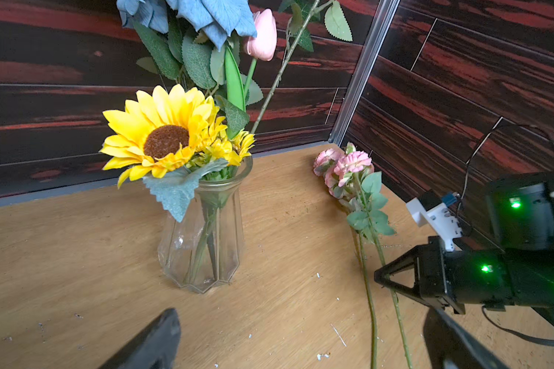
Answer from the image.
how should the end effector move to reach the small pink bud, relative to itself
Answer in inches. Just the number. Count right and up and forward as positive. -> [-1.3, 3.8, 8.6]
